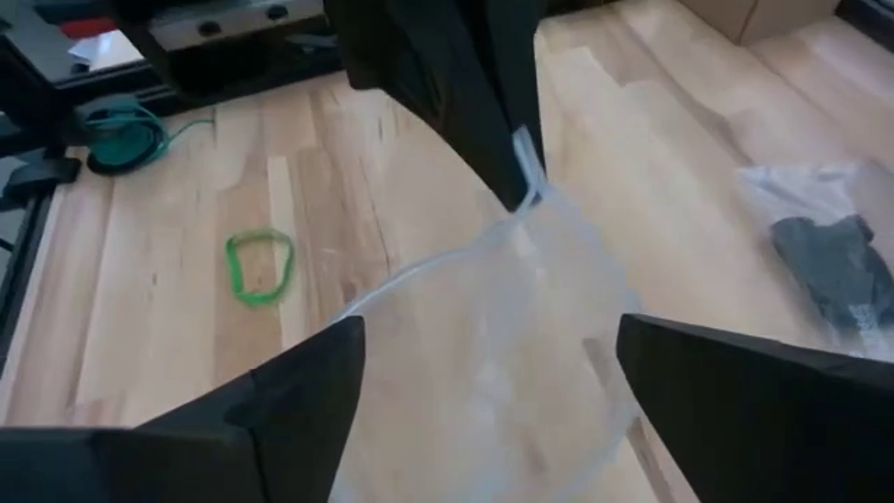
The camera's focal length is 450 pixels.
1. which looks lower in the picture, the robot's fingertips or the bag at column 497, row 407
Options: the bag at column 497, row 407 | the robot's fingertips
the bag at column 497, row 407
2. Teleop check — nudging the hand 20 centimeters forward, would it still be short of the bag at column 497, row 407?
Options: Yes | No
No
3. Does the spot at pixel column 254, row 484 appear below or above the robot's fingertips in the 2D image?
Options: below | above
below
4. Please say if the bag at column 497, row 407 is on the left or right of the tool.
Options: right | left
right
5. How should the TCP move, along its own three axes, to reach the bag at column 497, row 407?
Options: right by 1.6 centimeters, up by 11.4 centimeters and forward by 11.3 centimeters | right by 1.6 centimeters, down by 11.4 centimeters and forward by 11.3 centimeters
right by 1.6 centimeters, down by 11.4 centimeters and forward by 11.3 centimeters
